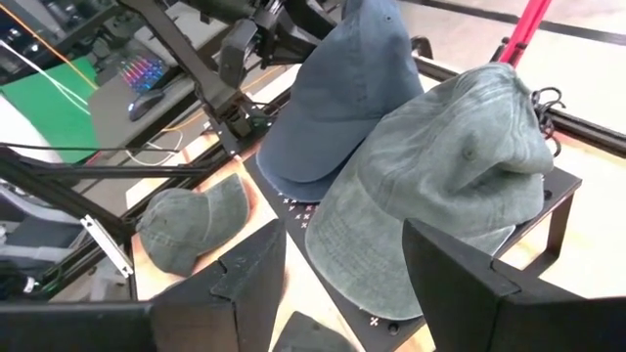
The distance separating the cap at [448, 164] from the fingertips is 12.7 cm.
